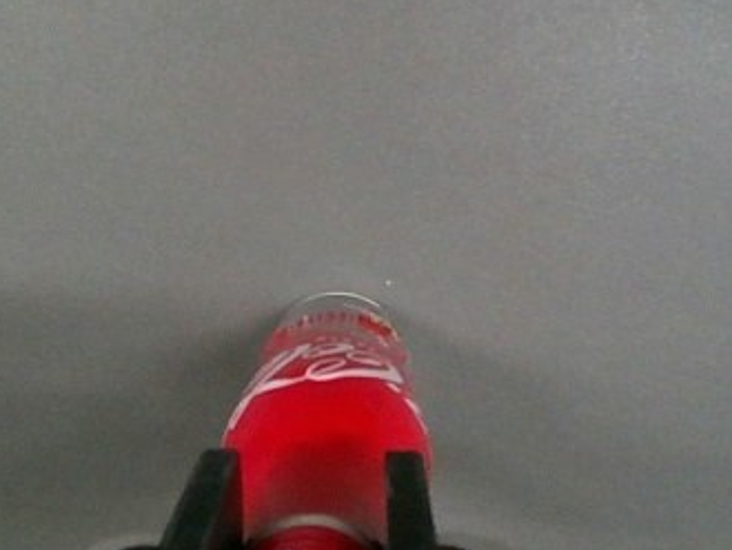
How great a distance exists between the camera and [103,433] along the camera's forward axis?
0.317 m

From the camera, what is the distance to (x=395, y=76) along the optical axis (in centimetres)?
30.1

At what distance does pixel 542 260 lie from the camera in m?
0.313

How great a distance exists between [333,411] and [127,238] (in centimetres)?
14.4

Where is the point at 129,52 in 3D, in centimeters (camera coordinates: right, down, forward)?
(-8.4, -7.9, 29.6)

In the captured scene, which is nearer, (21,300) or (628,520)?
(21,300)

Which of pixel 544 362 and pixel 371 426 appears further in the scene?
pixel 544 362

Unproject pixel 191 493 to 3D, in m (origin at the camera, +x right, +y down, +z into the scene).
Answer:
(-0.027, 0.034, 0.136)

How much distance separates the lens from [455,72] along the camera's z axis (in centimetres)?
30.1

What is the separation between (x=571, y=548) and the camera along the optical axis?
331 mm

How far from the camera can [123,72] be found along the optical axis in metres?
0.297

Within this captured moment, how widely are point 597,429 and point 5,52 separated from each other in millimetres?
255

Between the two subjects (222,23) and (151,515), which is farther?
(151,515)

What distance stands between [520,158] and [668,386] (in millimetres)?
102

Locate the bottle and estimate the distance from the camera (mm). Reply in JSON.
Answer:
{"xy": [324, 415], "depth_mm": 191}

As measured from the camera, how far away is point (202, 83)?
299mm

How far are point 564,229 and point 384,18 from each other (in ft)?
0.328

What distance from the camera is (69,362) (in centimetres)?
31.3
